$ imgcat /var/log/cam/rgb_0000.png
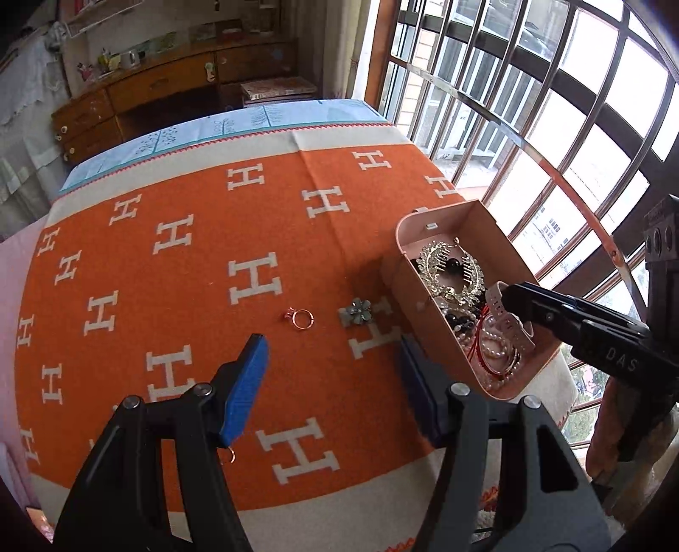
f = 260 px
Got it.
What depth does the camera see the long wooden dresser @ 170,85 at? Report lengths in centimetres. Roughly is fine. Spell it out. seventy-three centimetres
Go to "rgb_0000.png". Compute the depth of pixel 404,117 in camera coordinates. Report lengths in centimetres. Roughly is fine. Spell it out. eighty-four centimetres
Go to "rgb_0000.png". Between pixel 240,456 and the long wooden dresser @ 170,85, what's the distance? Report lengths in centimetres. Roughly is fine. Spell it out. one hundred twenty-three centimetres
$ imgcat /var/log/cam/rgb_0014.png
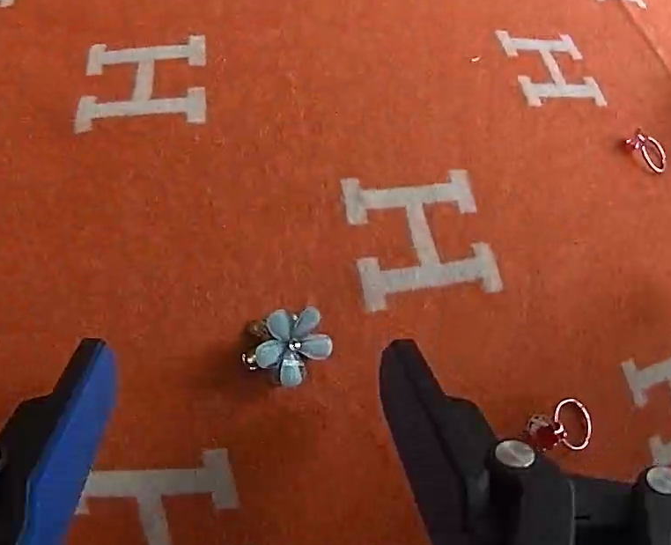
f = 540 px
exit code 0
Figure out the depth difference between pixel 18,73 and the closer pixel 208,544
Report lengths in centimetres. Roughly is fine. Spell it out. five centimetres
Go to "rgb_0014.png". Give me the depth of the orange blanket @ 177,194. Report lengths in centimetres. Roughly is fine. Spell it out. sixteen centimetres
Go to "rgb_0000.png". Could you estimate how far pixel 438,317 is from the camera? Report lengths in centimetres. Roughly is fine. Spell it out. eighteen centimetres
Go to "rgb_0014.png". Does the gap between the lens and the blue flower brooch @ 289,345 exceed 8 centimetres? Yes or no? yes
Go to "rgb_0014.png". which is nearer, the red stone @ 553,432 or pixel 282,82 the red stone @ 553,432
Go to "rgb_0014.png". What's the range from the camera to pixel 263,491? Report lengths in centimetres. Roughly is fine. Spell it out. thirteen centimetres
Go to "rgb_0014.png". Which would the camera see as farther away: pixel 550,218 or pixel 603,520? pixel 550,218
